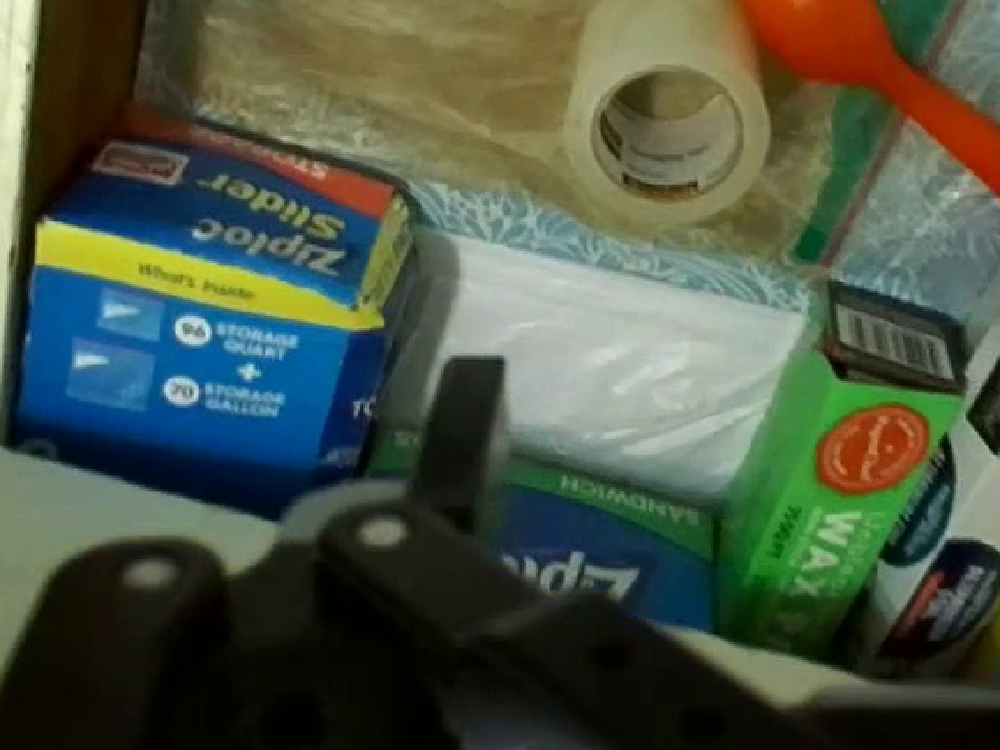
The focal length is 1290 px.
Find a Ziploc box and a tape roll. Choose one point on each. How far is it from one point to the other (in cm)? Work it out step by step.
Ziploc box: at (223, 251), depth ~ 36.9 cm
Tape roll: at (662, 110), depth ~ 38.5 cm
Gap in the image plane ~ 13.3 cm
Depth gap = 38.5 - 36.9 = 1.6 cm
Straight-line distance = sqrt(gap in the image plane**2 + depth gap**2) = sqrt(13.3**2 + 1.6**2) = 13.4 cm
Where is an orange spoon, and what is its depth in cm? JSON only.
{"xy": [819, 25], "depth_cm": 38.1}
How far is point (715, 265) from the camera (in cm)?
43.7
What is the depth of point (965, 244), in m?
0.428
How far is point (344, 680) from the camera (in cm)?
11.4
